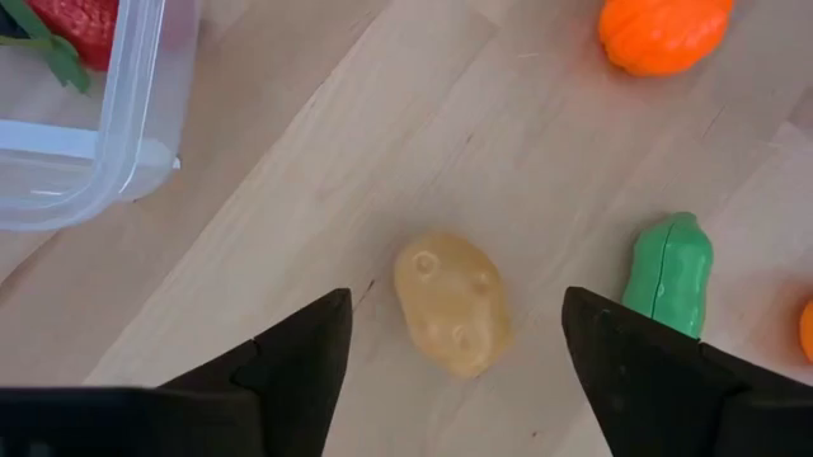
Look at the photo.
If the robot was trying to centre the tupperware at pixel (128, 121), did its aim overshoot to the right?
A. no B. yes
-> B.
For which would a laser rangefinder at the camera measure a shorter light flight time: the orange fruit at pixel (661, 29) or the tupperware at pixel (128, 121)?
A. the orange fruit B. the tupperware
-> B.
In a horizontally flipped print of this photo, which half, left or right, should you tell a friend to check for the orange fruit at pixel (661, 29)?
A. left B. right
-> A.
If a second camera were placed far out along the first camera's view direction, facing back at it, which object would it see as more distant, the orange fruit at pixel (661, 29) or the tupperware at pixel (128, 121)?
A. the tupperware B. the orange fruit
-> A.
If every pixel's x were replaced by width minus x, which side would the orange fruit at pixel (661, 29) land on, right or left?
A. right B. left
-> B.
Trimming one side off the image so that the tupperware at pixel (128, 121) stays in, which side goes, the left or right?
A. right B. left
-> A.
